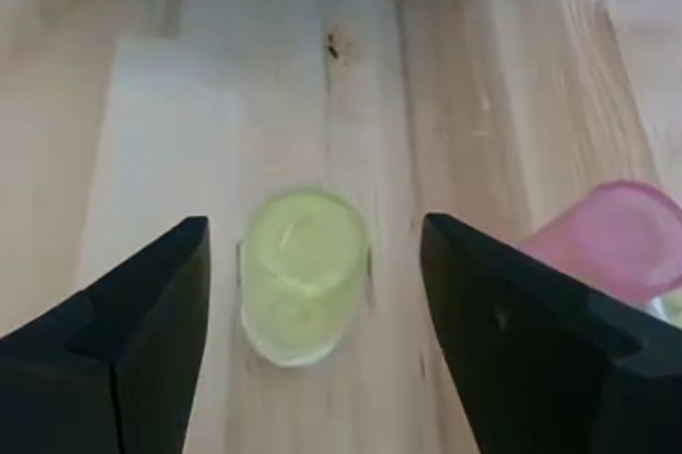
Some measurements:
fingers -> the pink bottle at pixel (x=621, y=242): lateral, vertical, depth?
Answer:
5.7 cm right, 0.2 cm down and 0.4 cm forward
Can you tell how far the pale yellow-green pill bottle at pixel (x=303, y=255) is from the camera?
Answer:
11.0 cm
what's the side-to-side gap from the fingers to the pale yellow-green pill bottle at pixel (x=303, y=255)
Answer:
0.4 cm left
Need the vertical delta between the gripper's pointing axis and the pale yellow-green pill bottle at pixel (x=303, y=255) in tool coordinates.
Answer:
0.2 cm down
